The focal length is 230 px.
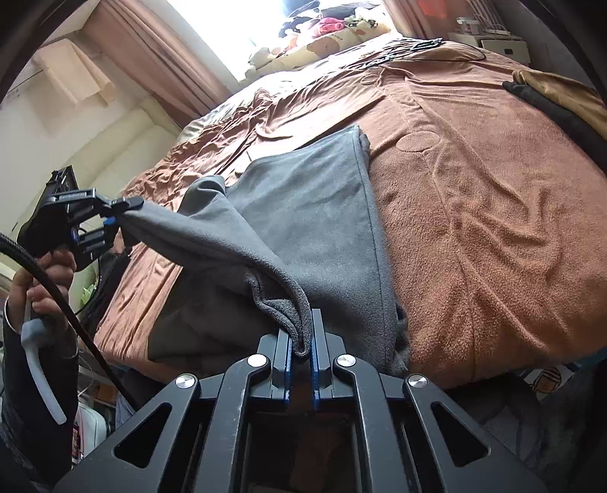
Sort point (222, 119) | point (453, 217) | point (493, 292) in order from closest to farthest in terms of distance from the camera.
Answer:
point (493, 292) → point (453, 217) → point (222, 119)

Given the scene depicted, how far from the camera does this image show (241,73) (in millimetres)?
1364

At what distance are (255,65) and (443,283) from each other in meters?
1.799

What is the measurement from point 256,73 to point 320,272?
1.765 m

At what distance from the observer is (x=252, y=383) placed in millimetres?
72

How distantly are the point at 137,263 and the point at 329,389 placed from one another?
0.693 m

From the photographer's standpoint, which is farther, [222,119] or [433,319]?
[222,119]

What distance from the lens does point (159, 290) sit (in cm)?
38.6

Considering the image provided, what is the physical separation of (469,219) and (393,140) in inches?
6.74

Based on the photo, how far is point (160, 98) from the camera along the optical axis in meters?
1.336

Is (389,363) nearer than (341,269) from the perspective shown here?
Yes

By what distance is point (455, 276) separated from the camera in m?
0.148

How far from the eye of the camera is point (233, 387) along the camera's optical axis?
2.61 inches

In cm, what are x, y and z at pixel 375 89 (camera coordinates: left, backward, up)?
(-17.5, -46.1, 40.6)

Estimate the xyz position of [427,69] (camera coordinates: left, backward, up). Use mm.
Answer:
(-304, -389, 457)

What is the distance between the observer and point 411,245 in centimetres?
18.3

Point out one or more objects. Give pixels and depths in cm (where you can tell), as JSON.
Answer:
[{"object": "brown bedspread", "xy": [474, 212], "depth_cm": 16.5}, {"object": "bright window", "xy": [234, 23]}]

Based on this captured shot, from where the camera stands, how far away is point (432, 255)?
0.550 ft
